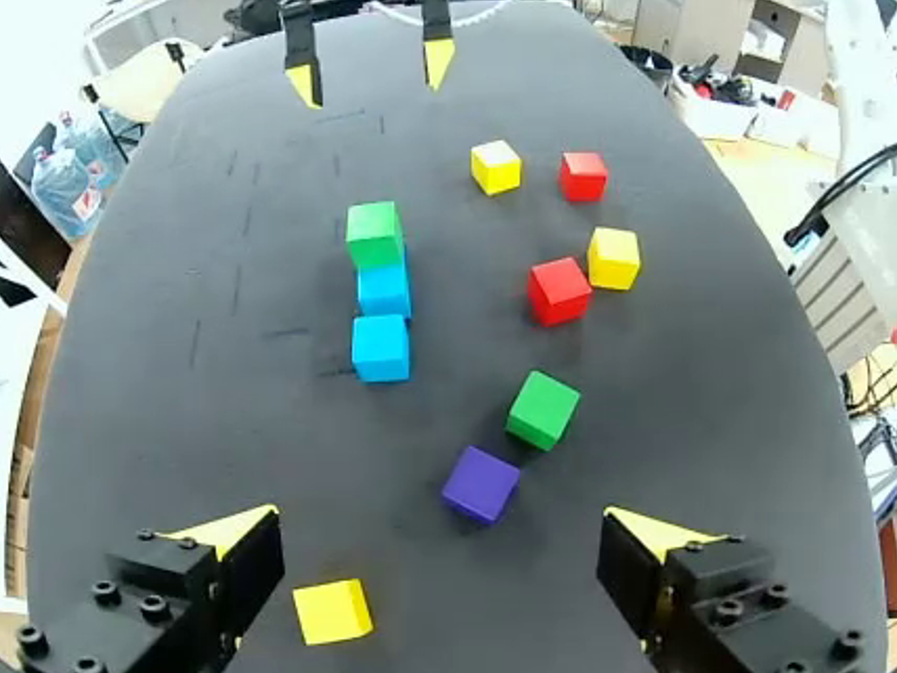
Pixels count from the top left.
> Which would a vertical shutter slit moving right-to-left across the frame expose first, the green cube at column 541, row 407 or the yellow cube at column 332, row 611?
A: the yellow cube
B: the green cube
B
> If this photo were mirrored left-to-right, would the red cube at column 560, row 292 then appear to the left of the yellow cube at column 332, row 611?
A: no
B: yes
B
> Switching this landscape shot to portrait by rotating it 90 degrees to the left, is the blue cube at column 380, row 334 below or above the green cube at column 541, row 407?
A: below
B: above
A
